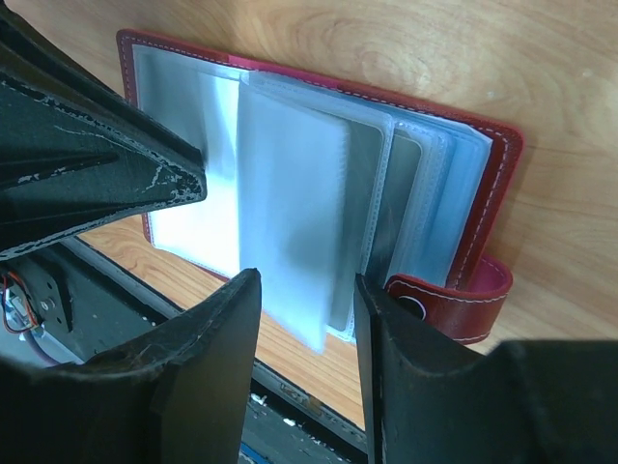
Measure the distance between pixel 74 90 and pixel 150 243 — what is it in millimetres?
112

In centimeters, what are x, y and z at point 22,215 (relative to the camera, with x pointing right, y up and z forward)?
(-9.4, 0.6, 13.8)

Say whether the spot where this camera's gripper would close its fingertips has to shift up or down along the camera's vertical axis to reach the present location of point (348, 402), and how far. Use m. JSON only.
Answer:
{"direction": "down", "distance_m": 0.068}

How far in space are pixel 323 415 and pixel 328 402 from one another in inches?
0.93

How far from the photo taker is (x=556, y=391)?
0.03 m

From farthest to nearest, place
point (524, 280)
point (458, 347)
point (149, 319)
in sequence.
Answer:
point (149, 319) > point (524, 280) > point (458, 347)

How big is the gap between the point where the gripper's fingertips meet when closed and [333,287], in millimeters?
12

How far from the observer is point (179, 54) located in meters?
0.16

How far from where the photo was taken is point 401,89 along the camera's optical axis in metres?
0.12

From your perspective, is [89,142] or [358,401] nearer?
[89,142]

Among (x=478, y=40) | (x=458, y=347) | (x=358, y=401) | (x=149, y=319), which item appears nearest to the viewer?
(x=458, y=347)

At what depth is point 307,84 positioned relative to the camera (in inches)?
5.24

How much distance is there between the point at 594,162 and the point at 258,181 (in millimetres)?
104

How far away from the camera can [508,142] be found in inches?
4.35

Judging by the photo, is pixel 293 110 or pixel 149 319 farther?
pixel 149 319

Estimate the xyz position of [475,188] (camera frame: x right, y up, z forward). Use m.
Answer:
(0.048, 0.013, 0.117)

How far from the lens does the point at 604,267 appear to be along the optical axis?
0.11m

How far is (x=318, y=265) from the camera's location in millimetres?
153

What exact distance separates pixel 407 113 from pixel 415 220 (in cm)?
3.2

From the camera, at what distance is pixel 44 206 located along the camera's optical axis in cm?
14.0

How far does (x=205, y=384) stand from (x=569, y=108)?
0.11 m

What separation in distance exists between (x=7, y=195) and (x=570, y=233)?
171 millimetres

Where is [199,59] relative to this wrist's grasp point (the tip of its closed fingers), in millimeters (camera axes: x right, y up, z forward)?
(-39, 80, 2)

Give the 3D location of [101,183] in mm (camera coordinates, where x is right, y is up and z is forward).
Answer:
(-71, 17, 143)

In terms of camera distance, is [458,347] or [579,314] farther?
[579,314]

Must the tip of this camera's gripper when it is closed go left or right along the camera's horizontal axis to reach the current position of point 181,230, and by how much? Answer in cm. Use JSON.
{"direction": "left", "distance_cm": 5.9}

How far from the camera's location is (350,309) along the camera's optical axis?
0.516 ft
